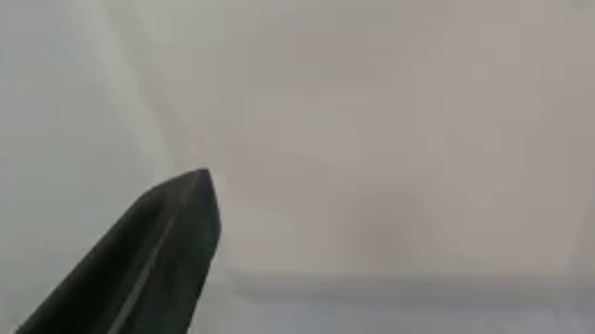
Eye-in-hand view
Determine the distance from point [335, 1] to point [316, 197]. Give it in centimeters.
roughly 18.6 cm
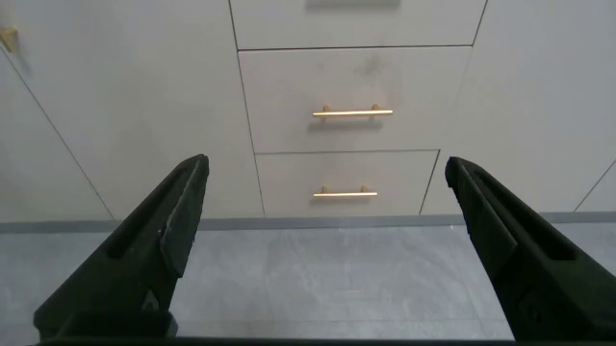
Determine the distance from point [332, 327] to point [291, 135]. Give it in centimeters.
roughly 41.8 cm
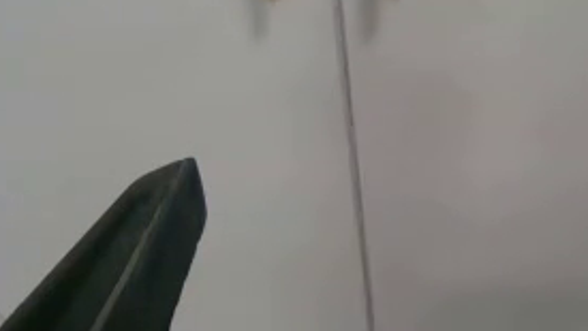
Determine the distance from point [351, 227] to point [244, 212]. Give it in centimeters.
roughly 8.6 cm
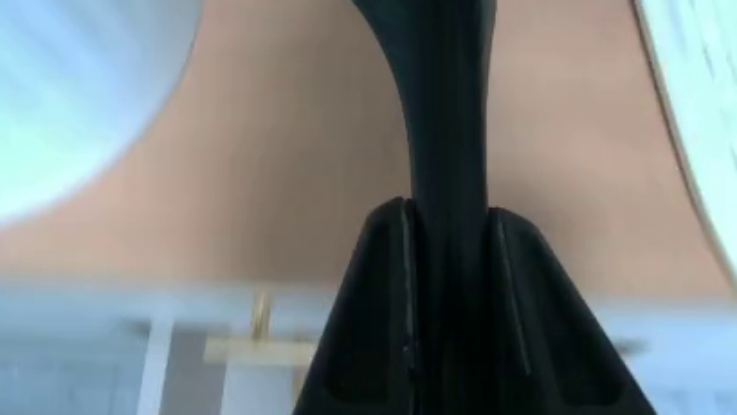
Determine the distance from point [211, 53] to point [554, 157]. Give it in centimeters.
roughly 12.7 cm
